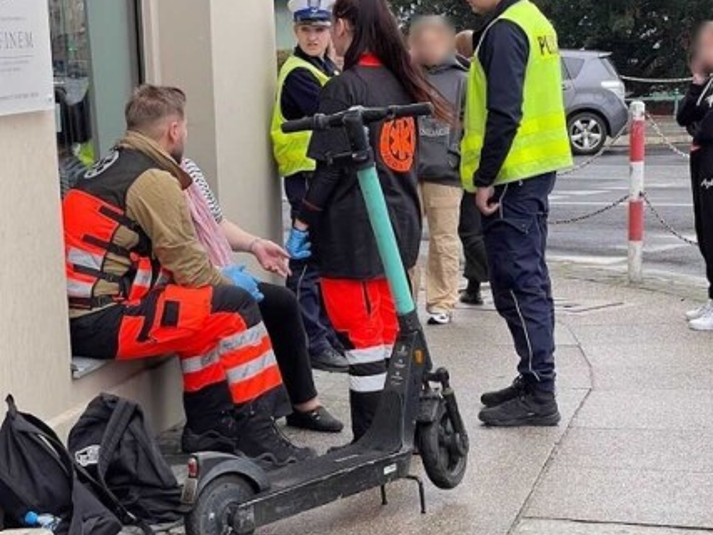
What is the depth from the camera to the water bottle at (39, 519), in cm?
527.3
